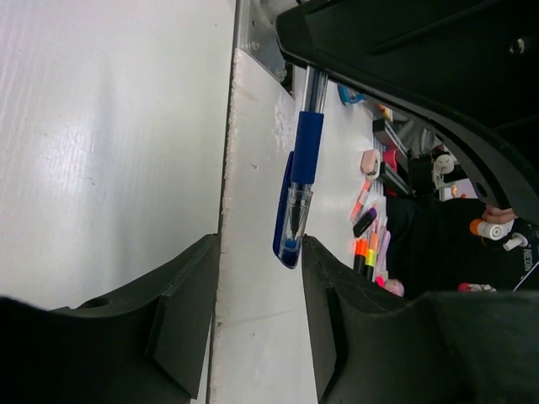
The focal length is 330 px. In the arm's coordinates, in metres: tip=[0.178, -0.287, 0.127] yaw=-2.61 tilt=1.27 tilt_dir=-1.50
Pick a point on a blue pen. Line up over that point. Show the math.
Blue pen: at (300, 172)
Spot straight below the gripper: (257, 243)
Gap right in the image ≈ -0.006 m (as if seen from straight overhead; perspective puts the point's pixel right of the landing spot)
Gap up in the image ≈ 0.027 m
Image right, in the arm's axes = (cos(yaw), sin(yaw)) = (cos(-2.61), sin(-2.61)) = (-0.862, -0.507)
Image up, in the arm's axes = (-sin(yaw), cos(yaw)) = (0.507, -0.862)
Move = gap right × image right + gap up × image up = -0.006 × (-0.862, -0.507) + 0.027 × (0.507, -0.862) = (0.019, -0.020) m
New position = tip + move = (0.178, -0.287) + (0.019, -0.020) = (0.197, -0.307) m
Length of the move = √(0.019² + (-0.020)²) = 0.028 m
Lined up already (within 0.02 m)? 0.028 ≥ 0.02, so no
